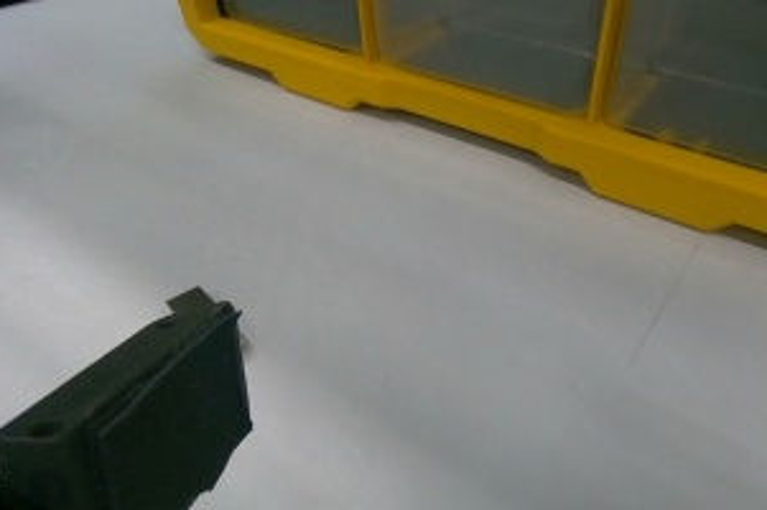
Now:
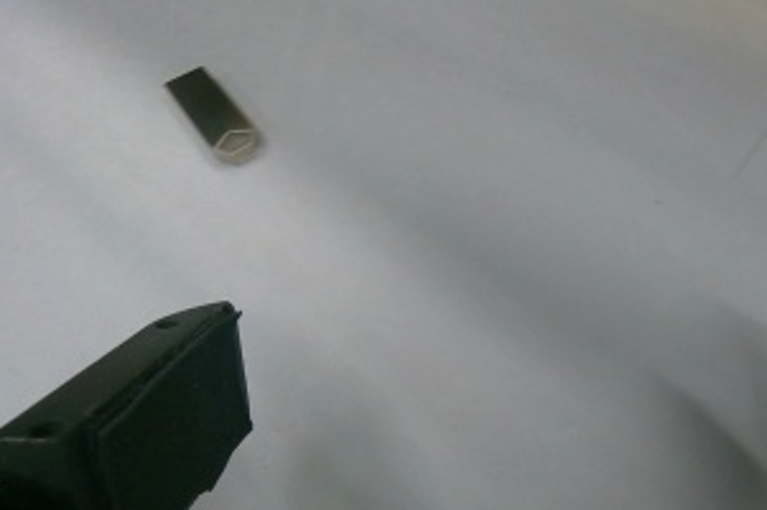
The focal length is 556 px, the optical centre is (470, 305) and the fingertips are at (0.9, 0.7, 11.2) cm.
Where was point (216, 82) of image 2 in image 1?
[210, 299]
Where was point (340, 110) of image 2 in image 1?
[316, 320]
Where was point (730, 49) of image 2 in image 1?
[617, 262]
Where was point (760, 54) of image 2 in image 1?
[640, 265]
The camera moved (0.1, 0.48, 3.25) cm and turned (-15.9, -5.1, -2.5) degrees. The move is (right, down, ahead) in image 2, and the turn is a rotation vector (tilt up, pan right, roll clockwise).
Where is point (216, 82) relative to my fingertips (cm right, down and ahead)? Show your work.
Same point in image 1: (210, 299)
Lens distortion: small
Corrected for the turn = (210, 299) rotated by (15.9, 5.1, 2.5) degrees = (262, 133)
Shift in y = 133 - 82 = 51 px
Pixels from centre = 133 - 305 = -172 px
Depth = (focal length * move down - pixels from centre * move ahead) / shift = (556 * 0.48 - (-172) * 3.25) / 51 = (266.88 - (-559)) / 51 = 825.88 / 51 = 16.2 cm
Right of the camera = (x - centre x) * depth / focal length = (216 - 470) * 16.2 / 556 = -7.4 cm
Down from the camera = (y - centre y) * depth / focal length = (82 - 305) * 16.2 / 556 = -6.5 cm
From the fingertips = (right, down, depth) - fingertips = (-7.4, -6.5, 16.2) - (0.9, 0.7, 11.2) = (-8.3, -7.2, 5.0) cm
Between the fingers? no
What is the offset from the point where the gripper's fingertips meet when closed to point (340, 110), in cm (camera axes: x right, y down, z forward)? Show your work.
Same point in image 1: (316, 320)
Lens distortion: small
Corrected for the turn = (316, 320) rotated by (15.9, 5.1, 2.5) degrees = (367, 158)
Shift in y = 158 - 110 = 48 px
Pixels from centre = 158 - 305 = -147 px
Depth = (focal length * move down - pixels from centre * move ahead) / shift = (556 * 0.48 - (-147) * 3.25) / 48 = (266.88 - (-477.75)) / 48 = 744.63 / 48 = 15.5 cm
Right of the camera = (x - centre x) * depth / focal length = (340 - 470) * 15.5 / 556 = -3.6 cm
Down from the camera = (y - centre y) * depth / focal length = (110 - 305) * 15.5 / 556 = -5.4 cm
From the fingertips = (right, down, depth) - fingertips = (-3.6, -5.4, 15.5) - (0.9, 0.7, 11.2) = (-4.5, -6.1, 4.3) cm
Between the fingers? no
